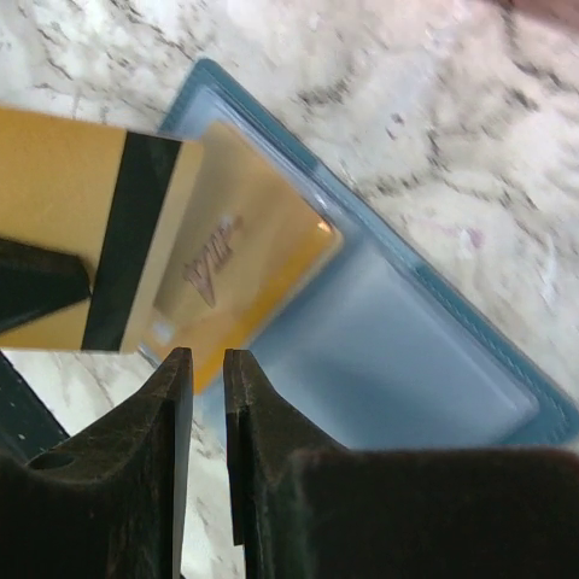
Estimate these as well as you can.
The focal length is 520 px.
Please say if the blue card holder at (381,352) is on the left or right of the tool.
Right.

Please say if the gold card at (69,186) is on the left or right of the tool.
Left.

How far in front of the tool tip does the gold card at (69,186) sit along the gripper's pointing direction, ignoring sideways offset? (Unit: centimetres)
1.6 centimetres.

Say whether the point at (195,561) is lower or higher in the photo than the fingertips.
Lower.

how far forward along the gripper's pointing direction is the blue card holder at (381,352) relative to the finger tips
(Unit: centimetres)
0.6 centimetres.

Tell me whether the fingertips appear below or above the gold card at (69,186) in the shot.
Below.

